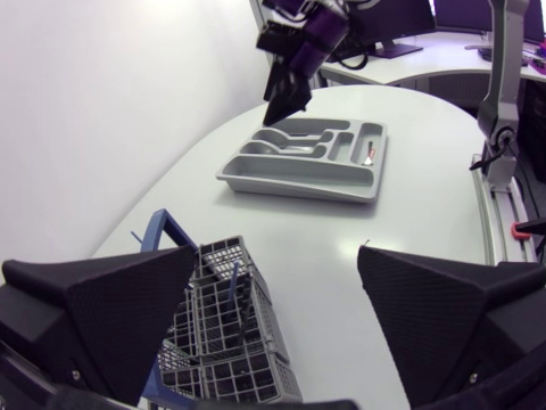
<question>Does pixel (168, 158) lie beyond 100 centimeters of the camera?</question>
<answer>No.</answer>
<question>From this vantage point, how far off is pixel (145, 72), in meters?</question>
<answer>0.689 meters.</answer>
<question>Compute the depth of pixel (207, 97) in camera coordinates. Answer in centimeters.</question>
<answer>95.7 centimeters.</answer>
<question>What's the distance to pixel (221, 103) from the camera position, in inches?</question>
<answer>40.6 inches.</answer>
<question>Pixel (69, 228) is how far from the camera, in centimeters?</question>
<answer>55.0 centimeters.</answer>
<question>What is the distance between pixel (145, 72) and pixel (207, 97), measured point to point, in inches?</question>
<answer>12.2 inches.</answer>
